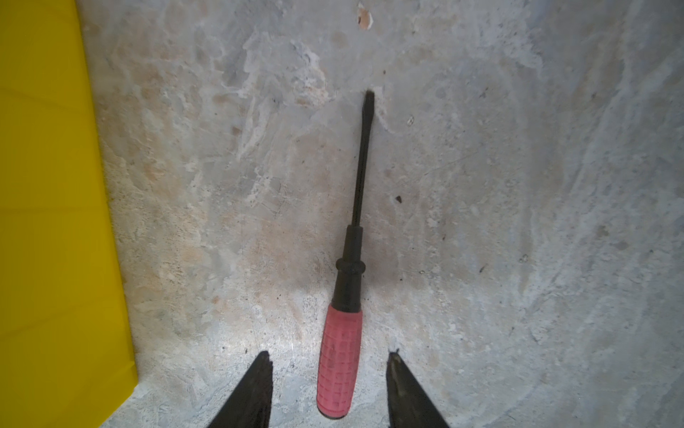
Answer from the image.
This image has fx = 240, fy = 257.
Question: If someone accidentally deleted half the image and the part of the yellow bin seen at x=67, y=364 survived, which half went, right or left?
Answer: Right.

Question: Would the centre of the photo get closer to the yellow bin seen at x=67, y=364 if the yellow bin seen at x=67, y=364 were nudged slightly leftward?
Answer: No.

